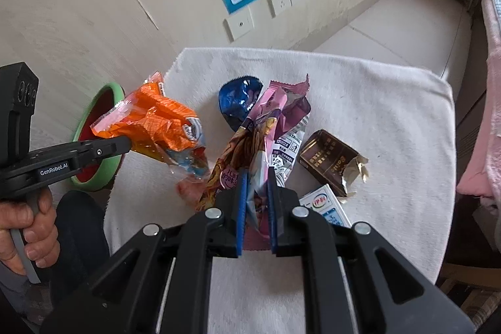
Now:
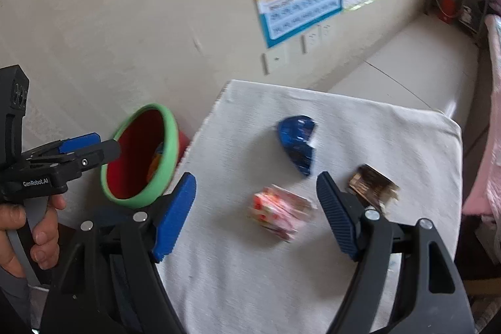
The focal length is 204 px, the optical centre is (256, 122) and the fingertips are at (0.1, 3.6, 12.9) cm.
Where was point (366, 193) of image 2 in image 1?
[323, 167]
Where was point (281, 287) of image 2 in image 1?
[226, 276]
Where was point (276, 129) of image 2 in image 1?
[219, 93]
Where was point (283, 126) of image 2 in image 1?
[229, 90]
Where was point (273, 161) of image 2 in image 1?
[217, 130]
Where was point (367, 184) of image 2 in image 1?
[325, 155]
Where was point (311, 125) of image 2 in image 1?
[258, 86]
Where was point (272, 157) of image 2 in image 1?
[216, 125]
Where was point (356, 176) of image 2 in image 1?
[310, 146]
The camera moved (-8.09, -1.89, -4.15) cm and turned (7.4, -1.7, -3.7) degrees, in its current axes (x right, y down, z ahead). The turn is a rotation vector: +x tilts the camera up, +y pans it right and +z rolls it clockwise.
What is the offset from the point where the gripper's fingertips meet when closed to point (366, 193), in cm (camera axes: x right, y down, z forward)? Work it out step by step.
In image 1: (323, 167)
Lens distortion: too large to triangulate
Depth: about 24.8 cm
Right of the camera: about 15.9 cm
Down from the camera: about 10.2 cm
Offset = (right, down, depth) - fingertips = (15.9, 10.2, 24.8) - (0.1, 3.6, 12.9) = (15.8, 6.6, 11.9) cm
If I closed now, would that point be between the fingertips? no
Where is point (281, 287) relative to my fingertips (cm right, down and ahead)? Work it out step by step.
In image 1: (226, 276)
Lens distortion: too large to triangulate
Depth: about 21.5 cm
Right of the camera: about 3.6 cm
Down from the camera: about 23.3 cm
Offset = (right, down, depth) - fingertips = (3.6, 23.3, 21.5) - (0.1, 3.6, 12.9) = (3.5, 19.7, 8.6) cm
If I closed now, would that point be between the fingertips? no
